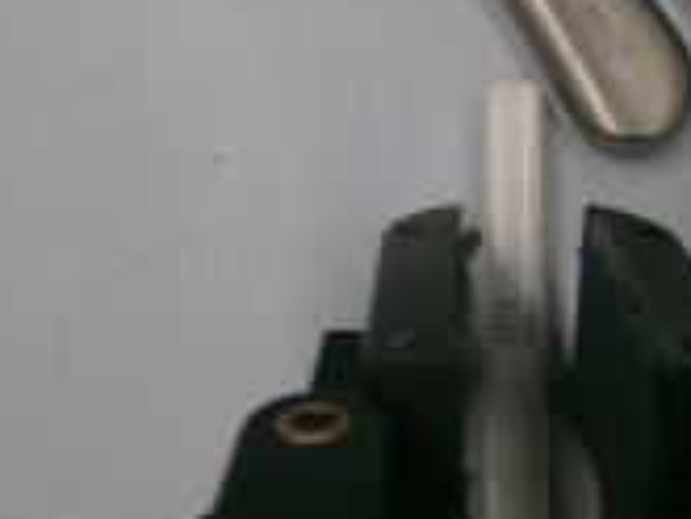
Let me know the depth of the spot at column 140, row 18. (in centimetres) Looks like 12.7cm.
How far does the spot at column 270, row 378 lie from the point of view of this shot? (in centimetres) Depth: 11.2cm.
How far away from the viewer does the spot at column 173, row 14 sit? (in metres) 0.127m from the camera.
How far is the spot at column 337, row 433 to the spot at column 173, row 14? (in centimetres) 8.0cm or so.
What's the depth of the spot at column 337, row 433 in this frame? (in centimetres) 6.7cm.
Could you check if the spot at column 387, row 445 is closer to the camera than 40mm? No.
